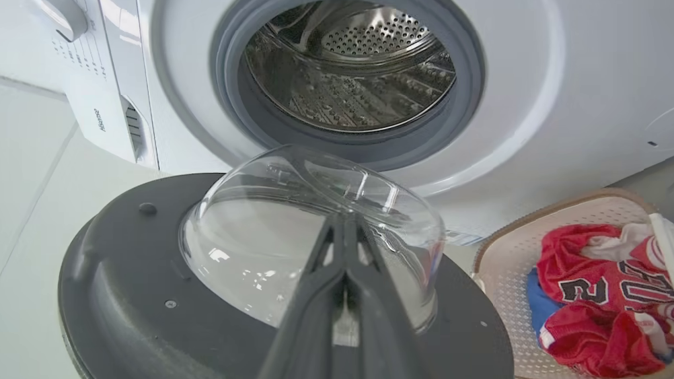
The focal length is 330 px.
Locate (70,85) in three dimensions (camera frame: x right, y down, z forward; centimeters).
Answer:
(-37.1, -14.4, 45.8)

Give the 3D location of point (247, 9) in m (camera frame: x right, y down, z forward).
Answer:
(-0.089, -0.179, 0.335)

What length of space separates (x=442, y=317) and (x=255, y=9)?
36.7 cm

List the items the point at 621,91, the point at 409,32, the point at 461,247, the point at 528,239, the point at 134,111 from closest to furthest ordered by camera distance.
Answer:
the point at 621,91 < the point at 134,111 < the point at 528,239 < the point at 409,32 < the point at 461,247

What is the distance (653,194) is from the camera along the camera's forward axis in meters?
0.492

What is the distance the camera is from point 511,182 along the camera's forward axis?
54.3cm

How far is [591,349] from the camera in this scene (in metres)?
0.432

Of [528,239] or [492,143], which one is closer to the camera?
[492,143]

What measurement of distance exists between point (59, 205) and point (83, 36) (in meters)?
0.789

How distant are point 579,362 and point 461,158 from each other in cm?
33.9

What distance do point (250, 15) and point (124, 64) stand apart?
7.19 inches

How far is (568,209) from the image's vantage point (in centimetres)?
48.0

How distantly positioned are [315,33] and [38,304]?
97.1 cm

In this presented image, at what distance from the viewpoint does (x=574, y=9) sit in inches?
11.49

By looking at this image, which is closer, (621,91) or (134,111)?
(621,91)

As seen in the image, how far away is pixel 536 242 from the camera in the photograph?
0.569 meters

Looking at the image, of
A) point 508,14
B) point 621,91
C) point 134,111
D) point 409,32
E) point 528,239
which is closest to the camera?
point 508,14

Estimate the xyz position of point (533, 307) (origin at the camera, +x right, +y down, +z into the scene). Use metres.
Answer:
(0.351, 0.212, 0.576)

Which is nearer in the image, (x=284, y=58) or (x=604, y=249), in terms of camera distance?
(x=604, y=249)

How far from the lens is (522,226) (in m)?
0.541

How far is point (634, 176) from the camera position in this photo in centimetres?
52.2

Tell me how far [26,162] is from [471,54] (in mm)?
1244

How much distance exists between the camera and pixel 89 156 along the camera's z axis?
102.0 centimetres
